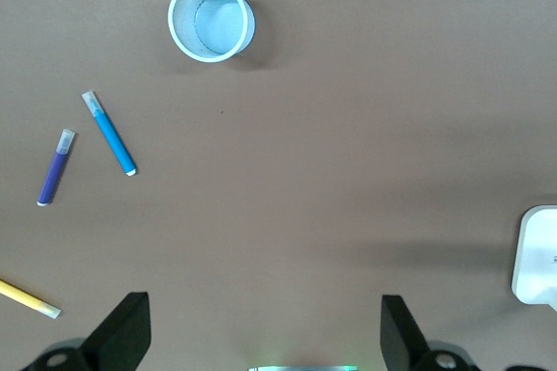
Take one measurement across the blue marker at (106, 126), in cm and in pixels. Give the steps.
True size: about 13.2 cm
Opposite edges: (87, 92), (132, 174)
Size in pixels = sqrt((132 - 87)^2 + (174 - 92)^2) = 94 px
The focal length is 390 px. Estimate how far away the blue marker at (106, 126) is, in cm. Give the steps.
Distance from the camera = focal length * true size / size in pixels = 390 * 13.2 / 94 = 54.8 cm
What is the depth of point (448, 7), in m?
0.52
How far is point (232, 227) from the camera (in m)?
0.61
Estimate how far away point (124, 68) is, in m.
0.55
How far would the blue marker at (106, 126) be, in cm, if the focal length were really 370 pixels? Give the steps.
Distance from the camera = focal length * true size / size in pixels = 370 * 13.2 / 94 = 52.0 cm
